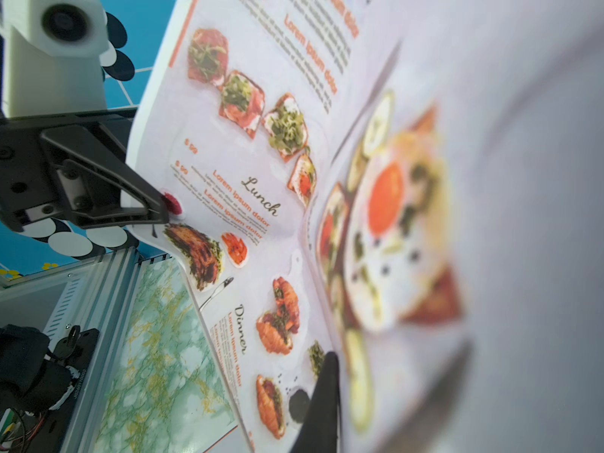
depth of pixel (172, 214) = 0.19 m.
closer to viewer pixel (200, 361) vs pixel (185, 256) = Pixel (185, 256).
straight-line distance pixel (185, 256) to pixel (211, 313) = 0.05 m.
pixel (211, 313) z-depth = 0.19 m.
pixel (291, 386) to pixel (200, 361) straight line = 0.40 m.
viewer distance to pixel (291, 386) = 0.14 m.
